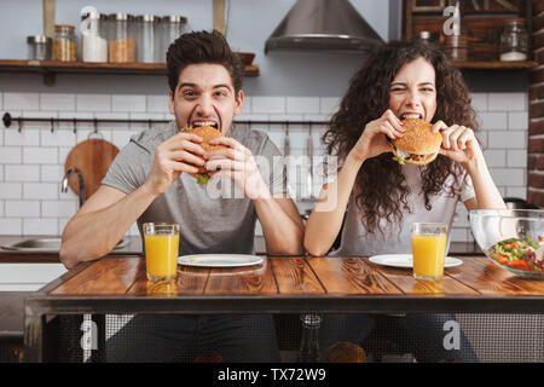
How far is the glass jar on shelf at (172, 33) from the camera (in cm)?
316.4
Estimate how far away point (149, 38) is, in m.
3.150
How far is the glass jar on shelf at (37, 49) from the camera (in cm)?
311.3
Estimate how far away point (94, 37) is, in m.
3.127
